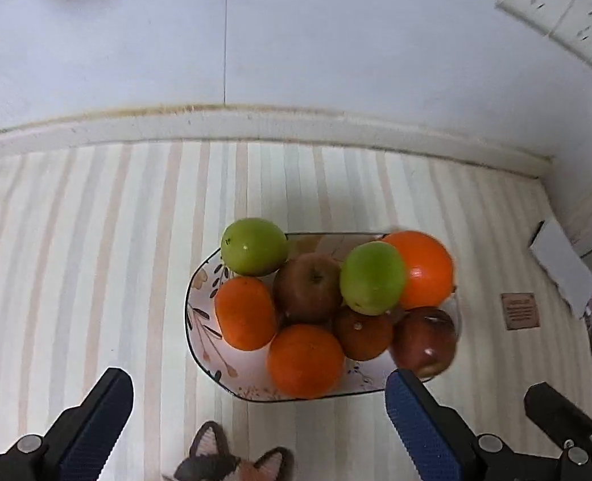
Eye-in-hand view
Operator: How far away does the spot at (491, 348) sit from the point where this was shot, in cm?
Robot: 36.2
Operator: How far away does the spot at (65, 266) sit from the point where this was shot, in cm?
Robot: 31.6
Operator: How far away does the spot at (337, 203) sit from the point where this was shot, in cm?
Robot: 41.0
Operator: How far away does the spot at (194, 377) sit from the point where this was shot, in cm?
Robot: 29.4
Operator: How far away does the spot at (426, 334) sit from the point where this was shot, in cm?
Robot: 28.1
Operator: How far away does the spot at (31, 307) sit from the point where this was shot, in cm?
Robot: 28.8
